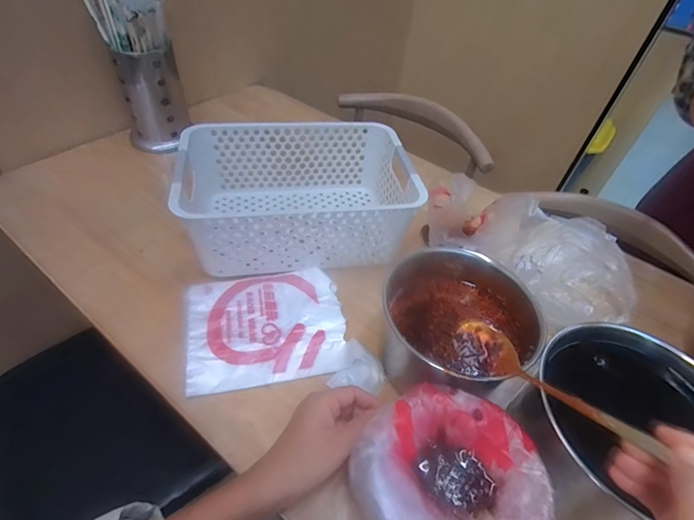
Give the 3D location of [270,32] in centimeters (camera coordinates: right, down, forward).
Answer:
(-19.6, -58.2, 97.9)

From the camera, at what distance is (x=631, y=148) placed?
1672 millimetres

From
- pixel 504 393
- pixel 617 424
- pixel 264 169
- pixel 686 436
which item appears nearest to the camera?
pixel 686 436

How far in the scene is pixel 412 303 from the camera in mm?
430

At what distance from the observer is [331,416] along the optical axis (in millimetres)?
338

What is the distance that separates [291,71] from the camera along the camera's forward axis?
1086 millimetres

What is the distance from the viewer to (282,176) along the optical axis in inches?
24.09

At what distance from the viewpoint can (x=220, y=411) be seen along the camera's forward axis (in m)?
0.39

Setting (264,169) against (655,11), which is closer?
(264,169)

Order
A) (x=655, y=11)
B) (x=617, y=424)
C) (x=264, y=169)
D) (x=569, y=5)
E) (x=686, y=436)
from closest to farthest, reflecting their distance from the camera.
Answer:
1. (x=686, y=436)
2. (x=617, y=424)
3. (x=264, y=169)
4. (x=655, y=11)
5. (x=569, y=5)

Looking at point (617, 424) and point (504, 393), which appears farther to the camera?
point (504, 393)

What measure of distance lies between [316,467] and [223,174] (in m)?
0.44

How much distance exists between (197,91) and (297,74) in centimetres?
34.8

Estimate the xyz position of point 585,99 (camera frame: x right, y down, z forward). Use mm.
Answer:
(740, -497, 1187)

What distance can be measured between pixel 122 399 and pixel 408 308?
0.74 metres

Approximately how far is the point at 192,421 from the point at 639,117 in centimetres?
193.7

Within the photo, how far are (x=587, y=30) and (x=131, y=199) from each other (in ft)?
4.29

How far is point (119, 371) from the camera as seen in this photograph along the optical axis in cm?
81.4

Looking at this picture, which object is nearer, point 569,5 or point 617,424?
point 617,424

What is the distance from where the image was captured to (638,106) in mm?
1536

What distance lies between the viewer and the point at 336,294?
0.50 metres

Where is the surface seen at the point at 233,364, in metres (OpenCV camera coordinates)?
(-0.124, 0.115, 0.419)

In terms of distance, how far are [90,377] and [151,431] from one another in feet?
0.65
